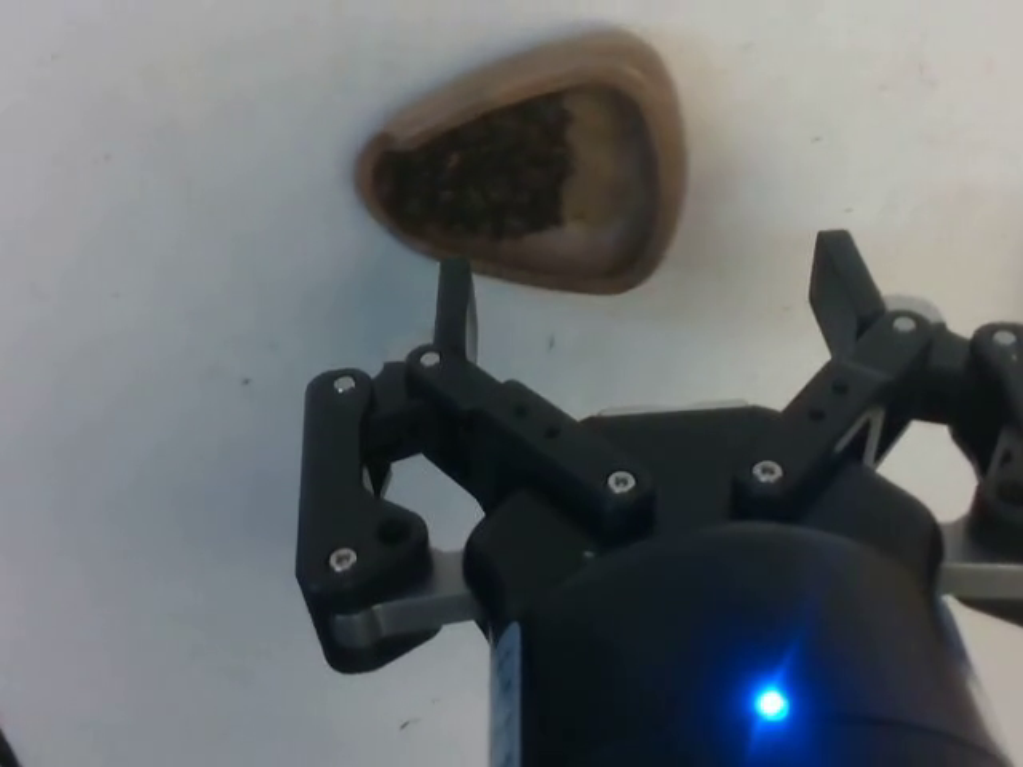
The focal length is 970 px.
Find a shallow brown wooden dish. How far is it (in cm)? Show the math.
Position in the image: (627, 184)
Edges: (357, 162), (683, 162)
Size in pixels = 683 - 357 = 326 px
Actual size ~ 9.8 cm
Depth = focal length * actual size / size in pixels = 970 * 9.8 / 326 = 29.2 cm
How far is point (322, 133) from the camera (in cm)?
29.7
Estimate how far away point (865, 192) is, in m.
0.287
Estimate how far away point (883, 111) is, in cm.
27.1
